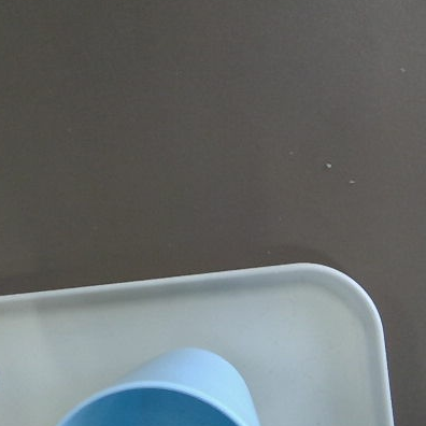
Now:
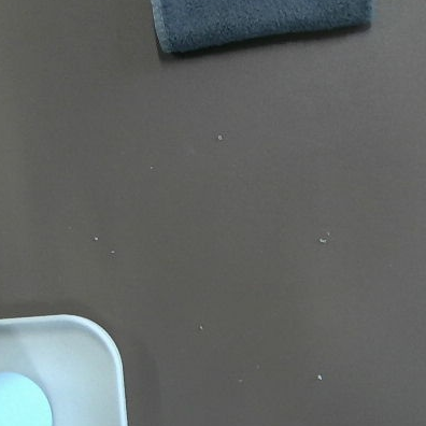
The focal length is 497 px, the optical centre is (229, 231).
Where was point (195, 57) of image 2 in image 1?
out of view
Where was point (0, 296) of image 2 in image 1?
[199, 245]
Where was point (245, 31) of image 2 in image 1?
out of view
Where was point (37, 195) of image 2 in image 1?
[245, 112]
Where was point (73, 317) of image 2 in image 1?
[311, 267]
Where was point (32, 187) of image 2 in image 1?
[239, 102]
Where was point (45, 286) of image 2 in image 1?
[261, 230]
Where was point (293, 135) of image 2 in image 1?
out of view
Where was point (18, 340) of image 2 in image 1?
[228, 300]
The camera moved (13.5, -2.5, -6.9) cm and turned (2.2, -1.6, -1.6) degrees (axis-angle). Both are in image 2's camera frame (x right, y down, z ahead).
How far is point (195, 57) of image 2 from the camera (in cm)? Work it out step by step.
Match in image 1: out of view, so can't triangulate
Estimated depth ~ 29.5 cm
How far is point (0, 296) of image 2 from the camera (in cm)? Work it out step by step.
Match in image 1: (199, 245)
Lens distortion: small
With the camera's turn undone = (199, 245) rotated by (-2.2, 1.6, 1.6) degrees = (212, 263)
Shift in x = 212 - 0 = 212 px
Pixels from centre = 212 - 229 = -17 px
Depth = (focal length * move right - pixels from centre * move ahead) / shift = (497 * 13.5 - (-17) * (-6.9)) / 212 = (6709.5 - 117.3) / 212 = 6592.2 / 212 = 31.1 cm
